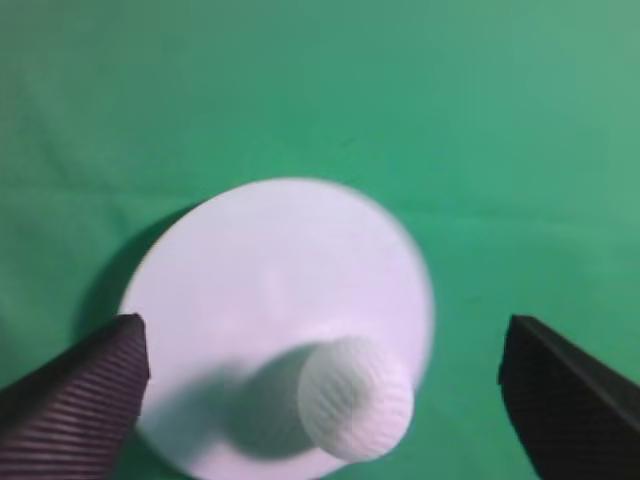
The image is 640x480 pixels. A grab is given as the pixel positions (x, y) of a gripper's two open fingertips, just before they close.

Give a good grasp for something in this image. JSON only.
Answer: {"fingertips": [[272, 420], [424, 348]]}

